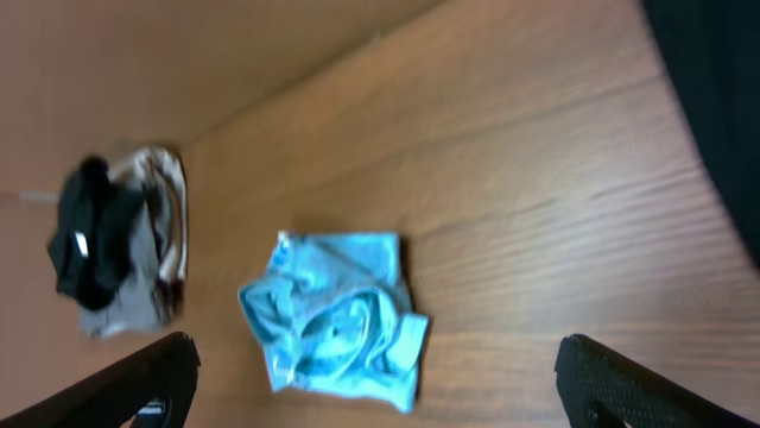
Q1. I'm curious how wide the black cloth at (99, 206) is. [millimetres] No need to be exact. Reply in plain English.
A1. Width-wise, the black cloth at (99, 206) comes in at 122 mm.

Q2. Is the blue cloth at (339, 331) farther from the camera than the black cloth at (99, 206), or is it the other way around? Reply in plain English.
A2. Of the blue cloth at (339, 331) and the black cloth at (99, 206), the one with the larger depth is the black cloth.

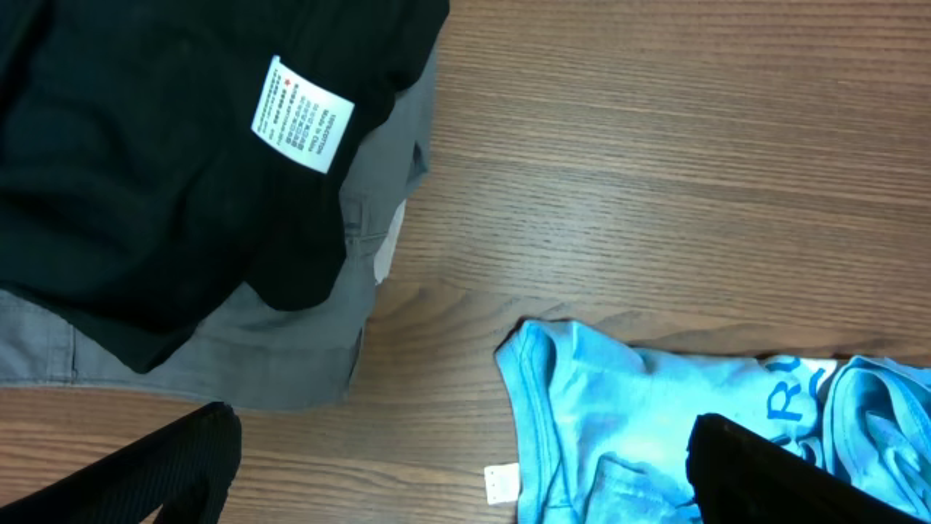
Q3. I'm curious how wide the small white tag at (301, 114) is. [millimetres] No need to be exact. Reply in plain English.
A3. Width-wise, the small white tag at (301, 114) comes in at 29 mm.

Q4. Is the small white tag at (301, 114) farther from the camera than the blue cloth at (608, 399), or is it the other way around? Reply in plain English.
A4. Of the small white tag at (301, 114) and the blue cloth at (608, 399), the one with the larger depth is the blue cloth.

